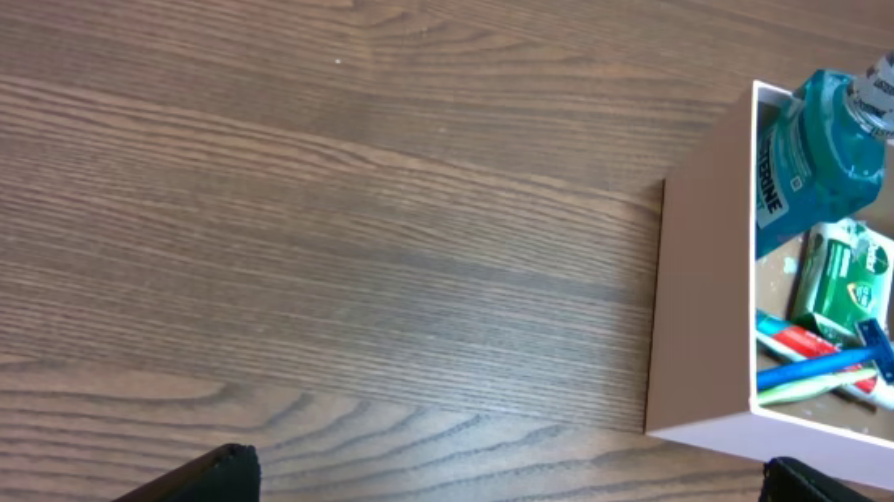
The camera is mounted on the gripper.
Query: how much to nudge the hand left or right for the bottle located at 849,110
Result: My estimate is 15.7 cm to the right.
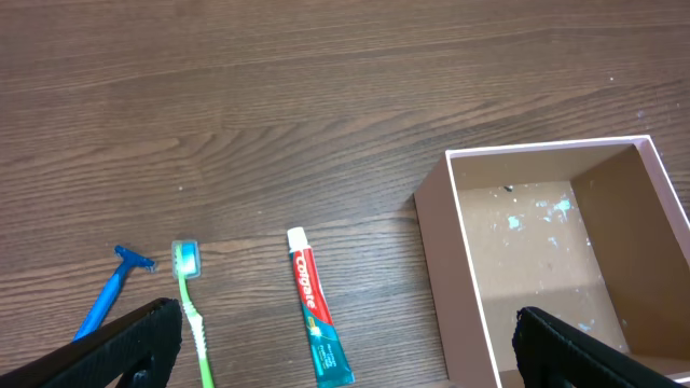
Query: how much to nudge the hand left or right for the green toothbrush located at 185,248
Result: My estimate is 15.1 cm to the left.
